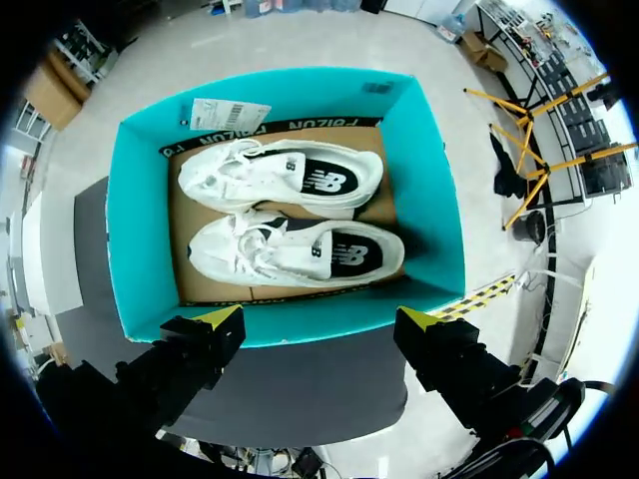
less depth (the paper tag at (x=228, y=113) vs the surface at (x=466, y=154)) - The paper tag at (x=228, y=113)
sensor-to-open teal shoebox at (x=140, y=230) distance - 21.5 cm
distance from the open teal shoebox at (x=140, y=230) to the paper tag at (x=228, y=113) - 20.5 cm
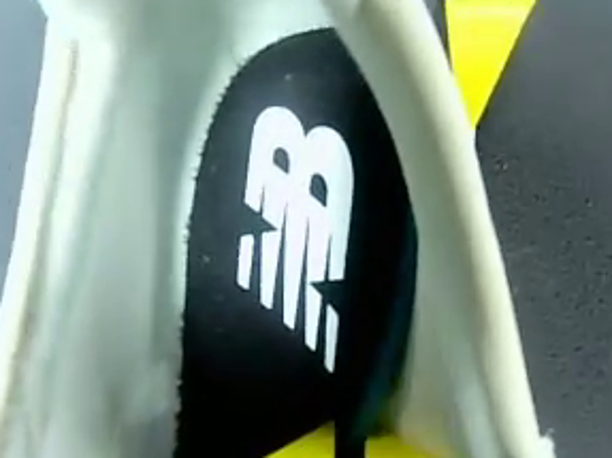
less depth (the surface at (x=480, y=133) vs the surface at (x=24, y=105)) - The surface at (x=480, y=133)
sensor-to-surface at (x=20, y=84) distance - 18.5 cm
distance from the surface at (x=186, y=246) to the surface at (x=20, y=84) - 14.2 cm
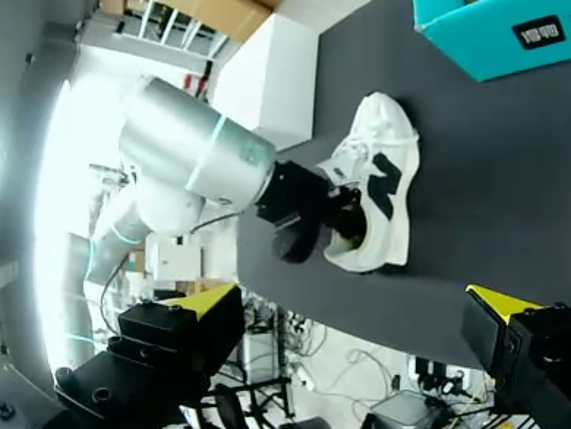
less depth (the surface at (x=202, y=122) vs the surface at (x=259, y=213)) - The surface at (x=202, y=122)
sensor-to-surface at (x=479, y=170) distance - 35.1 cm
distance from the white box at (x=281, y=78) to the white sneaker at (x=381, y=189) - 37.9 cm
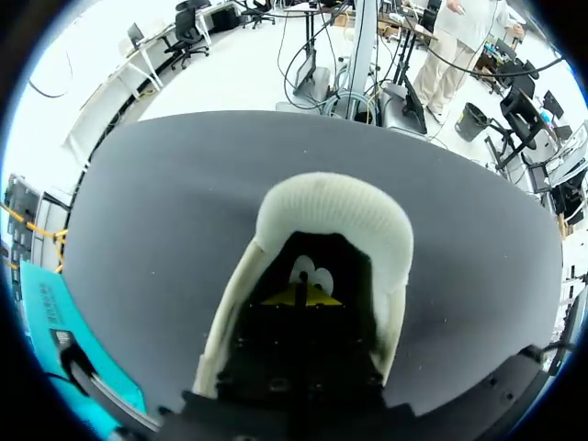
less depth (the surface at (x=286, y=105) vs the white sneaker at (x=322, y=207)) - The white sneaker at (x=322, y=207)
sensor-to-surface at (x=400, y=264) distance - 6.4 cm
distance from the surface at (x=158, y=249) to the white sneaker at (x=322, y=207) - 19.0 cm
